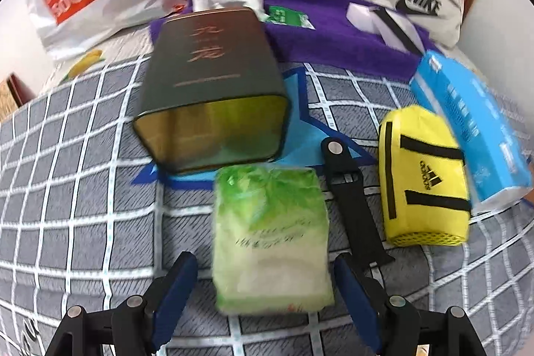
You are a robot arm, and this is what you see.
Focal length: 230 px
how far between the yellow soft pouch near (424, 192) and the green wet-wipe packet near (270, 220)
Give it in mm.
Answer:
106 mm
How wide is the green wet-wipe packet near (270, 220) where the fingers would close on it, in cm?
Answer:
5.5 cm
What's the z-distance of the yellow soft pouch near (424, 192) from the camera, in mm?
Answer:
124 mm
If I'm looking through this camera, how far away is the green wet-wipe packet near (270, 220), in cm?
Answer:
10.6 cm
